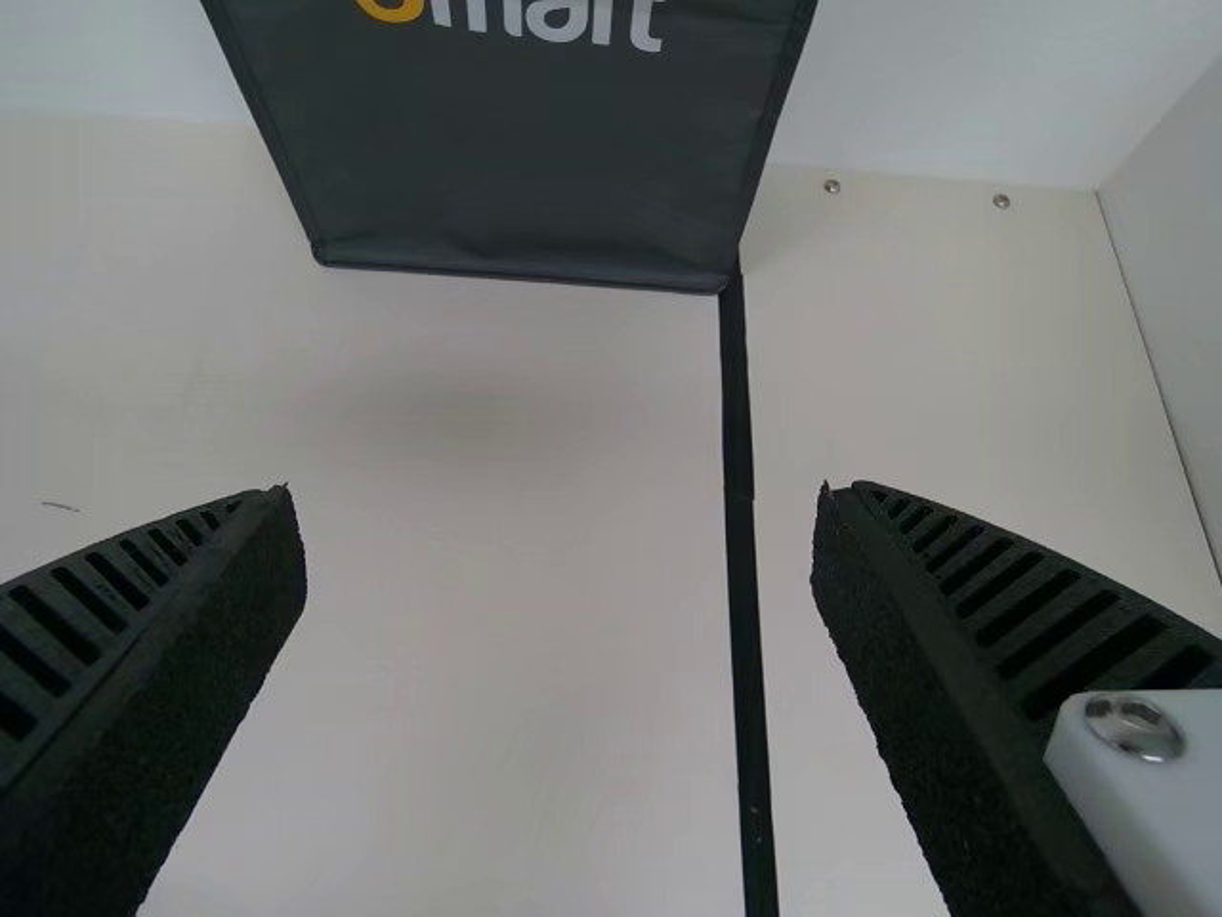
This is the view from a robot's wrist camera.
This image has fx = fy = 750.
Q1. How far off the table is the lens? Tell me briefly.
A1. The lens's height over the table is 17.1 inches.

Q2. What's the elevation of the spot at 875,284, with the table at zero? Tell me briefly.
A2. Relative to the table, the height of the spot at 875,284 is 0.0 inches.

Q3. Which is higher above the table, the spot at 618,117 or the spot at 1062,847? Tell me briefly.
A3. Of the spot at 618,117 and the spot at 1062,847, the spot at 1062,847 is higher.

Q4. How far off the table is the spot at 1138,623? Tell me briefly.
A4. The spot at 1138,623 is 14.3 inches above the table.

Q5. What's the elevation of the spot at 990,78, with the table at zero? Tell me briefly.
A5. The spot at 990,78 is 3.5 inches above the table.

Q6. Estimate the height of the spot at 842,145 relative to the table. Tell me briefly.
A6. Measured up from the table, the spot at 842,145 is at 0.7 inches.

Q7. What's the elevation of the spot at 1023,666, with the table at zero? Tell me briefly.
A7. Measured up from the table, the spot at 1023,666 is at 14.2 inches.

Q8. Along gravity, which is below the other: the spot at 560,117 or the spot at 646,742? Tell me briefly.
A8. The one that's lower is the spot at 646,742.

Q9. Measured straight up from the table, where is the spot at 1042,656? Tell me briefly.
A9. The spot at 1042,656 is 14.2 inches above the table.

